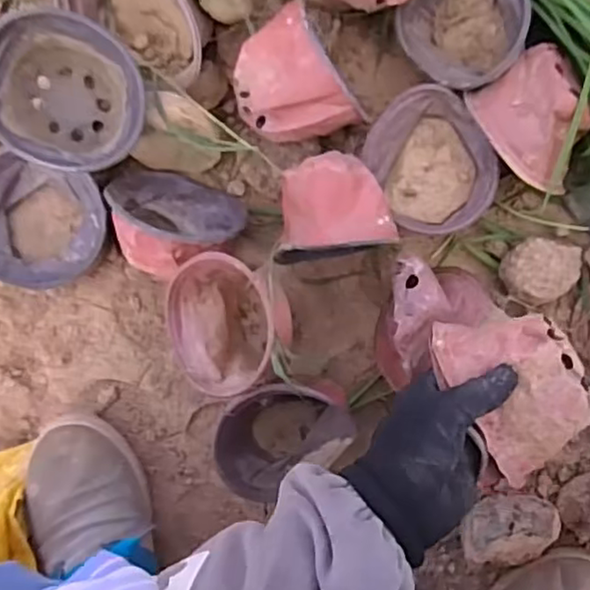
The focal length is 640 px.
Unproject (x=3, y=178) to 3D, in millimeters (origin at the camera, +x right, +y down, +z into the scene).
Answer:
(-214, -83, 550)

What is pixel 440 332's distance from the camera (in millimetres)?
403

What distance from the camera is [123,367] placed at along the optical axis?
0.579 m

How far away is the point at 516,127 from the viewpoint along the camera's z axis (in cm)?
47.0

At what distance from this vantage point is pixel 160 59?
55.4cm

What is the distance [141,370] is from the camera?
0.577 meters

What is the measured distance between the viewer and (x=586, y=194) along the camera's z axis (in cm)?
52.7

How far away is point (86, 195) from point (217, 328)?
14.2 centimetres

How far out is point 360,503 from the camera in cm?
31.7

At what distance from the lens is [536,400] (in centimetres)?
36.6

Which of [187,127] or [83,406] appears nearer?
[187,127]

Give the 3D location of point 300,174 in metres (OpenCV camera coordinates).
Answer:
(0.009, -0.084, 0.491)

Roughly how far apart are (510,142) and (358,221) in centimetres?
12.9

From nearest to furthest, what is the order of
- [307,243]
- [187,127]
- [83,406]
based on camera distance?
1. [307,243]
2. [187,127]
3. [83,406]

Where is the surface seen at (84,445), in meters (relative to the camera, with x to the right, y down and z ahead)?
(-0.163, 0.125, 0.539)

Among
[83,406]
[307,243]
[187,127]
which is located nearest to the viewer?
[307,243]

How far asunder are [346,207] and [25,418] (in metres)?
0.338

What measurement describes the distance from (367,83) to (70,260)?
0.945ft

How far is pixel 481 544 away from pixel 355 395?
161 millimetres

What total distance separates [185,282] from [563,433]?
303 mm

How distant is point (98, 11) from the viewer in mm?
562

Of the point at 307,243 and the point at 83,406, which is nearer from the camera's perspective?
the point at 307,243
